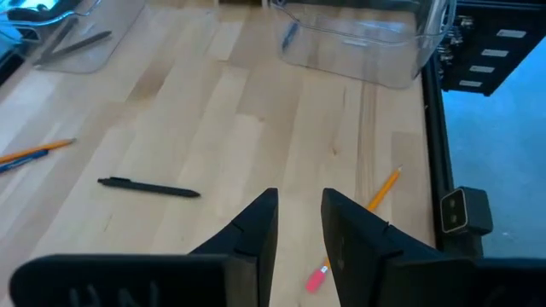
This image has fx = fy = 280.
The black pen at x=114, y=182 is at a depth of 374 mm.
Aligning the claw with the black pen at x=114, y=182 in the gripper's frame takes 230 mm to the left and 106 mm down.
